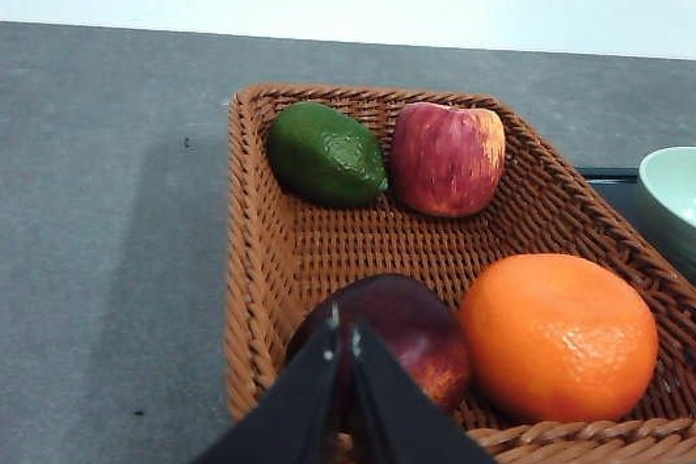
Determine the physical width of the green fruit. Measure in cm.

about 5.6 cm

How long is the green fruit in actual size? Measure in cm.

about 8.1 cm

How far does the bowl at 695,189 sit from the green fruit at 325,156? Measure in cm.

about 24.8 cm

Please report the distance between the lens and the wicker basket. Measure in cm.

about 33.6 cm

